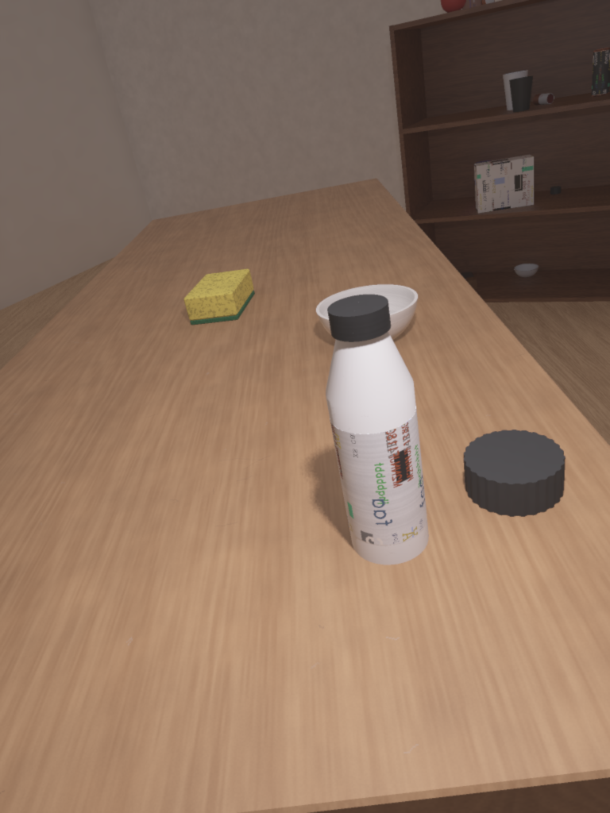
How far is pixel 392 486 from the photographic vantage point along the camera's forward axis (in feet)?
1.045

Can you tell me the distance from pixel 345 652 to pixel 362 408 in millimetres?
121

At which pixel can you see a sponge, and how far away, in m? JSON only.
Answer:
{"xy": [219, 297], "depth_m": 0.749}

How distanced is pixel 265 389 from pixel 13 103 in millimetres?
3825

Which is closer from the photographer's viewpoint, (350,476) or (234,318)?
(350,476)

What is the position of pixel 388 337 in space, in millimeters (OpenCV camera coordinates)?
(41, -34, 298)

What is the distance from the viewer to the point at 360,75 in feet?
11.397

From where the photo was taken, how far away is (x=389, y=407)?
0.974ft

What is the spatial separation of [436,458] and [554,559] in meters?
0.118

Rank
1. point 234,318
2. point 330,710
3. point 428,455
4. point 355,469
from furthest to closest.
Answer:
point 234,318, point 428,455, point 355,469, point 330,710

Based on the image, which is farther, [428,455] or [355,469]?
[428,455]

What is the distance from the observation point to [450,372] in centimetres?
53.7

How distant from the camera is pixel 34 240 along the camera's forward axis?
3.717 meters

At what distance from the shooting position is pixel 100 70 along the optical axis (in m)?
4.082

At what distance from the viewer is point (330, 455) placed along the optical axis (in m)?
0.454

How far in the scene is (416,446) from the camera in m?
0.320

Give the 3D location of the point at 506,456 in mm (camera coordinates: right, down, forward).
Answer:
(125, 31, 374)

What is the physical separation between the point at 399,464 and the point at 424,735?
0.124 m

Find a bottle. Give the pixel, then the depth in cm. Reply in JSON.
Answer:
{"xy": [376, 433], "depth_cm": 30.2}
